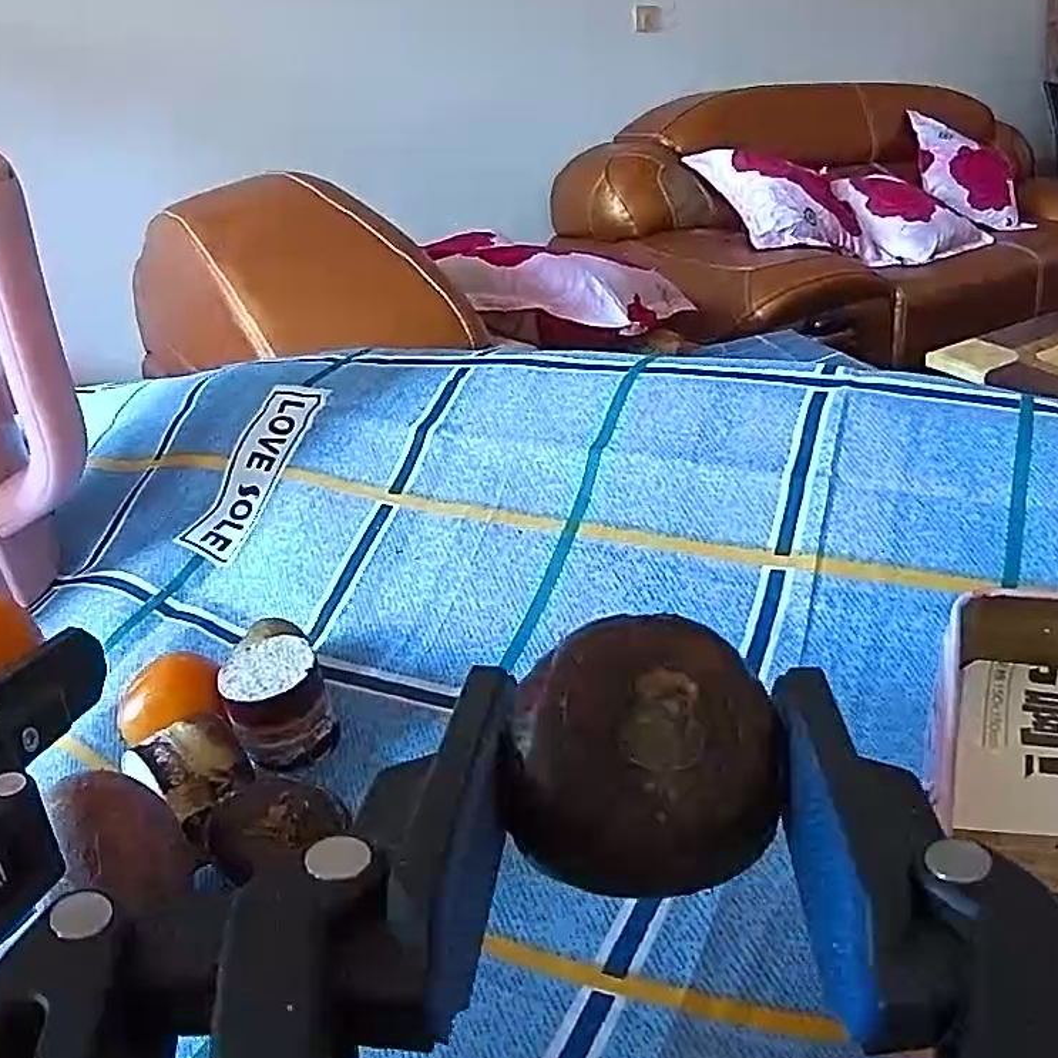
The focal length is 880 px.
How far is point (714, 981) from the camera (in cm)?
17.4
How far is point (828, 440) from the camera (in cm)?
31.1
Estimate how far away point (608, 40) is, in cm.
243.7
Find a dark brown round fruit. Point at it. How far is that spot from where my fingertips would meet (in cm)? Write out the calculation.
Where the fingertips would meet: pixel (644, 705), depth ≈ 12.9 cm
Dark brown round fruit: pixel (648, 753), depth ≈ 9.9 cm
Forward = object depth - fingertip depth = 9.9 - 12.9 = -3.0 cm
Right of the fingertips ≈ 0.0 cm
Down from the fingertips ≈ -0.3 cm
Straight-line distance = √(forward² + right² + down²) = √((-3.0)² + 0.0² + (-0.3)²) = 3.0 cm
